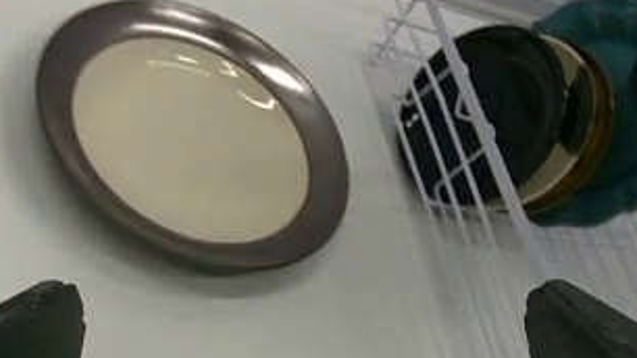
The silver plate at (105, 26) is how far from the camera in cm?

About 54.5 centimeters

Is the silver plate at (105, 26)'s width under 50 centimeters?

Yes

